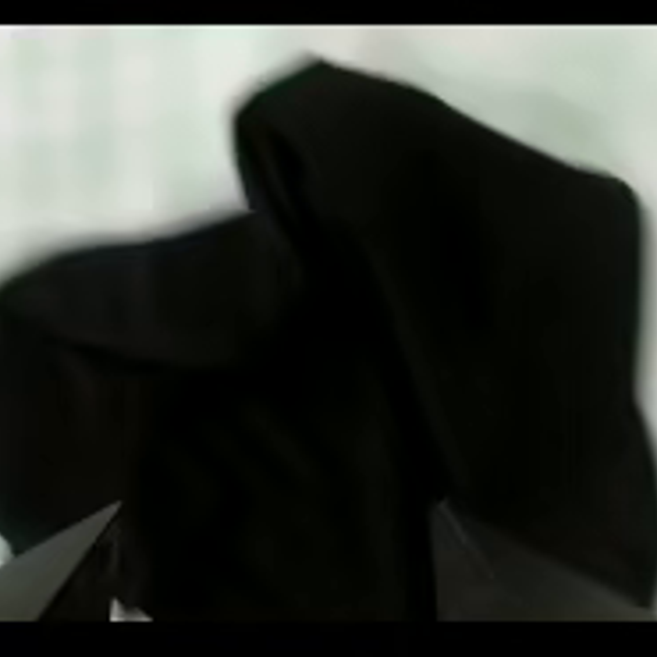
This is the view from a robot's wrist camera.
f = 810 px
Give me the depth of the spot at pixel (x=630, y=388).
1. 0.300 m
2. 0.486 m
1
I need the actual distance from the spot at pixel (x=406, y=136) to the spot at pixel (x=498, y=90), not the on-screen one.
1. 0.006 m
2. 0.042 m
3. 0.022 m
4. 0.012 m
2
Which of the two, the spot at pixel (x=239, y=90) or the spot at pixel (x=498, y=90), is further from the camera?
1. the spot at pixel (x=498, y=90)
2. the spot at pixel (x=239, y=90)
2
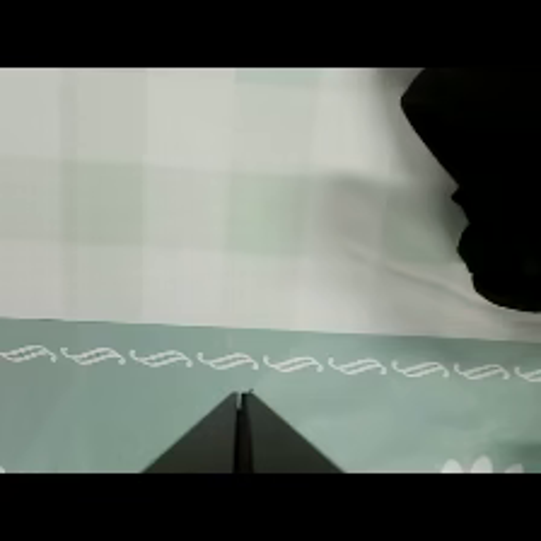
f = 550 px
Give me the depth of the spot at pixel (x=78, y=257).
1. 0.286 m
2. 0.481 m
1
I need the actual distance from the spot at pixel (x=32, y=179) to the spot at pixel (x=78, y=257), not the on-screen one.
1. 0.009 m
2. 0.044 m
3. 0.026 m
4. 0.015 m
2
